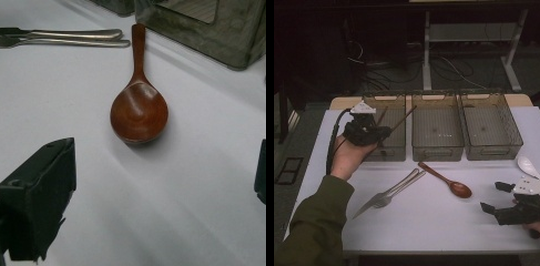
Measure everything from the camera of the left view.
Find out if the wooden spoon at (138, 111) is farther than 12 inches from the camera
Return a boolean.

False

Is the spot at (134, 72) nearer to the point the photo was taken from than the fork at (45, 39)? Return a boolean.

True

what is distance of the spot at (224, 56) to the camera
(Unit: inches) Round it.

8 inches

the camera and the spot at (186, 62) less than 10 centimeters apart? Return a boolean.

False

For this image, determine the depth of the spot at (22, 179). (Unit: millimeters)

64 millimeters

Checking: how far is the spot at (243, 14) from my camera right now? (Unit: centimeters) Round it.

18 centimeters

